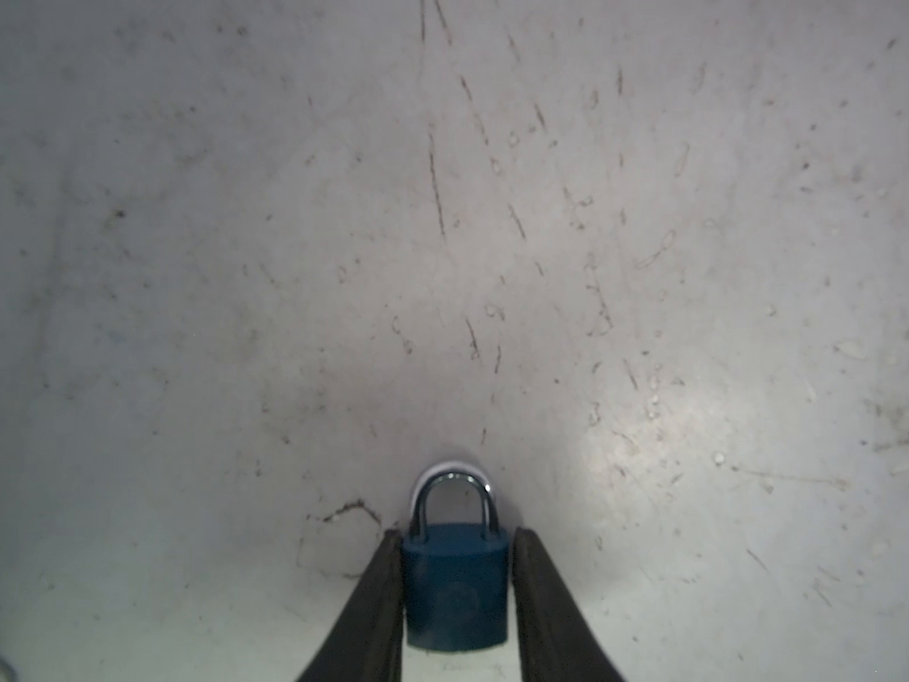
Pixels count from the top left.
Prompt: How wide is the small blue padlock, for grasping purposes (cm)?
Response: 2.4

